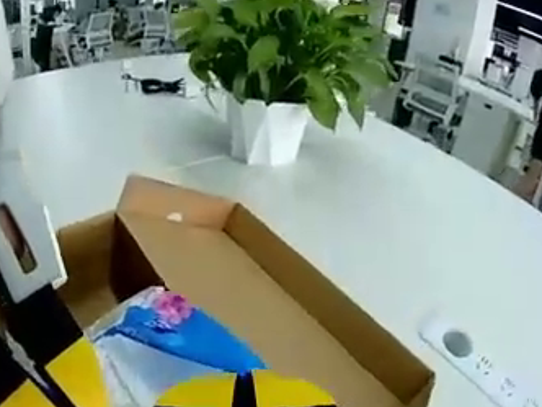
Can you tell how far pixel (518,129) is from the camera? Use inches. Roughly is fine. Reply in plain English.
The z-distance from the camera to pixel (518,129) is 101 in.

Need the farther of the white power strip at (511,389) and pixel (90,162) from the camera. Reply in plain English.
Of the white power strip at (511,389) and pixel (90,162), the one with the larger depth is pixel (90,162).

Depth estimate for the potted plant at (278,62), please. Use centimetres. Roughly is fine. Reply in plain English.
Looking through the camera, the potted plant at (278,62) is about 47 cm away.

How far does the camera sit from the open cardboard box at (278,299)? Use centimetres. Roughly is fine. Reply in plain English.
In this image, the depth of the open cardboard box at (278,299) is roughly 33 cm.

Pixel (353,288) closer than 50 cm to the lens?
yes

